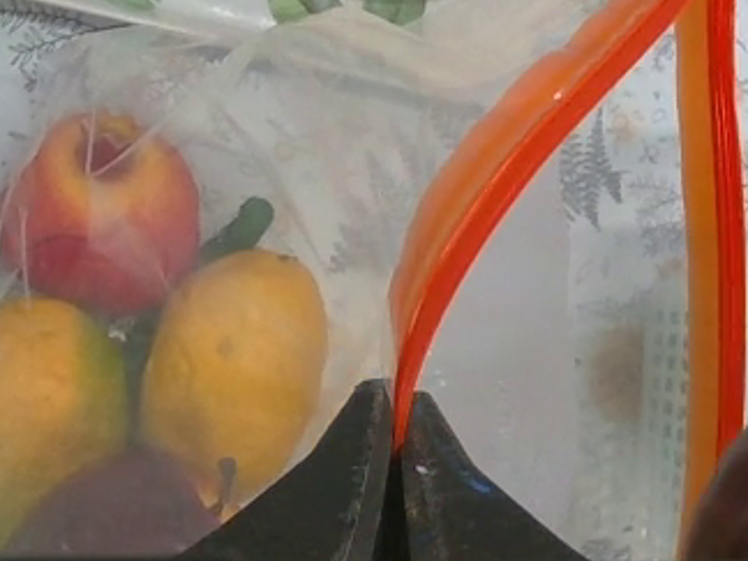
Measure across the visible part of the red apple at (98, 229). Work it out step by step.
True size ≈ 6.6 cm
Endpoints: (53, 295), (161, 140)
Size in pixels = √((161 − 53)² + (295 − 140)²) = 189 px
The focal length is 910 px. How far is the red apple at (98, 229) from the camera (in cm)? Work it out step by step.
Distance = focal length × true size / size in pixels = 910 × 6.6 / 189 = 31.8 cm
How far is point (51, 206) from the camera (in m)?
0.291
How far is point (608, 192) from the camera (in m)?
0.438
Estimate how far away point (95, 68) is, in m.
0.328
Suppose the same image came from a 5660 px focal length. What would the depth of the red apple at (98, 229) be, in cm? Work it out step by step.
Distance = focal length × true size / size in pixels = 5660 × 6.6 / 189 = 197.7 cm
